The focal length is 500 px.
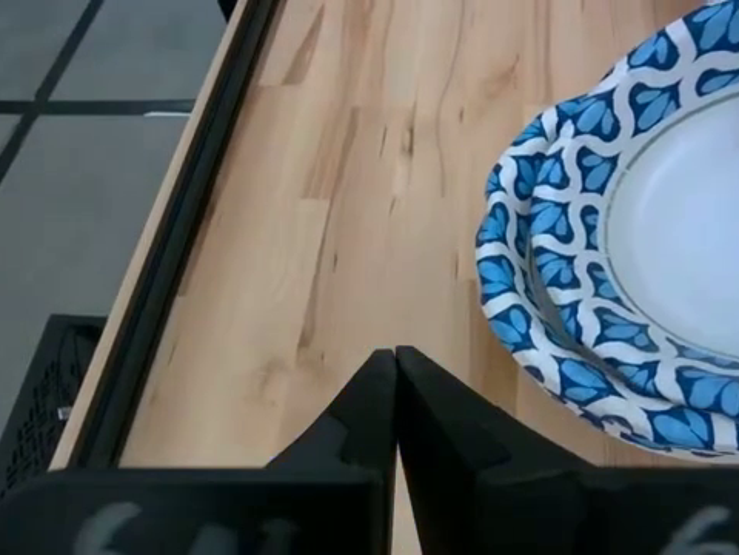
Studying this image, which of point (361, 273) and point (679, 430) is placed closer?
point (679, 430)

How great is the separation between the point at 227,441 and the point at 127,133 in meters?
1.63

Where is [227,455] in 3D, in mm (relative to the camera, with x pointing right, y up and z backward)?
(-83, -103, -282)

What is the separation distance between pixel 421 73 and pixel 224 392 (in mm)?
290

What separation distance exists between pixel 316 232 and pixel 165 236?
10.6 centimetres

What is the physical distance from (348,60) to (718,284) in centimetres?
32.4

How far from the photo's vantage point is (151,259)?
0.33 meters

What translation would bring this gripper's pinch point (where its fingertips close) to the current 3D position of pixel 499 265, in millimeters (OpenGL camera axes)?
(55, 26, -125)

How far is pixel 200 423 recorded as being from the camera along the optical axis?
292 mm

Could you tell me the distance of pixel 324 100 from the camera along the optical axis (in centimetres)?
40.8

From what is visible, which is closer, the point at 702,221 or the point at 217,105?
the point at 702,221

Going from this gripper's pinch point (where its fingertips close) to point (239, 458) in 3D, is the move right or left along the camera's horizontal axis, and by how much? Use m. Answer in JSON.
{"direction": "left", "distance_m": 0.079}

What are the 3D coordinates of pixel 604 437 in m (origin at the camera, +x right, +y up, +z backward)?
(0.122, -0.083, -0.264)

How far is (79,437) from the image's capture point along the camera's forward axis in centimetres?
28.3

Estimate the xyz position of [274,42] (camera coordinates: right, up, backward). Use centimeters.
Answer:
(-8.7, 21.5, -45.2)

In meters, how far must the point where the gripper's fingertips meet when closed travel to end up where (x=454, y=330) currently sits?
0.20

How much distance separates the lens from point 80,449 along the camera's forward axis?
279 mm

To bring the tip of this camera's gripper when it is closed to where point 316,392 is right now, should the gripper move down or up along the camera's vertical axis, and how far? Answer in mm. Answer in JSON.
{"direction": "down", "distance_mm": 48}

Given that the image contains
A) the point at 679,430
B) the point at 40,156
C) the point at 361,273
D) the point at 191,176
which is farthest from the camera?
the point at 40,156

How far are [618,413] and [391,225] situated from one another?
0.20 m

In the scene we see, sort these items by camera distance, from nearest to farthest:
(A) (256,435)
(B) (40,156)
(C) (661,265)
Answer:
(C) (661,265) < (A) (256,435) < (B) (40,156)

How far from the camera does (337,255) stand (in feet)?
1.10

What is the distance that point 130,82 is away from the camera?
5.746 ft

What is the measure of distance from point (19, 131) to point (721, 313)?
2.12 meters

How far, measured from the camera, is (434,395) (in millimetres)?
80

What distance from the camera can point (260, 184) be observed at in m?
0.38

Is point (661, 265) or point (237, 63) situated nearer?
point (661, 265)
